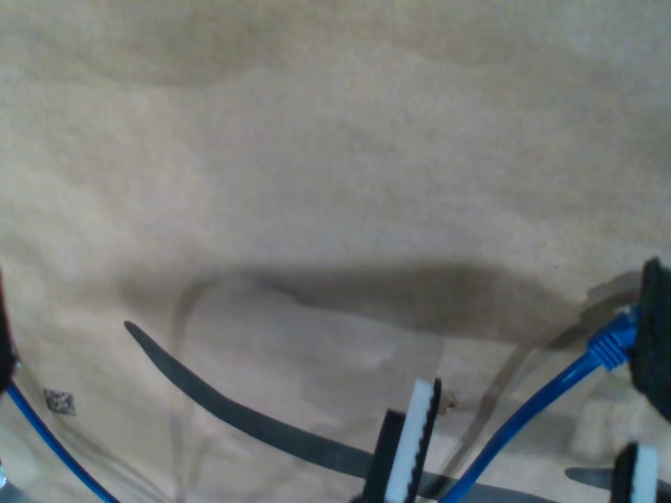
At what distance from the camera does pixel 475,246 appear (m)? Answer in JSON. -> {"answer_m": 0.221}
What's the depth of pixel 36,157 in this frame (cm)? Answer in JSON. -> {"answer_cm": 26.5}
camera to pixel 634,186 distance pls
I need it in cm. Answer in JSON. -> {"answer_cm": 18.8}
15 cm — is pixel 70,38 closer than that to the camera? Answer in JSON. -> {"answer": false}
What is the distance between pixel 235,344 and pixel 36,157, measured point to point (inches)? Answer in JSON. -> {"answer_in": 4.6}
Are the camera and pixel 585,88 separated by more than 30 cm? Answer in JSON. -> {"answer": false}
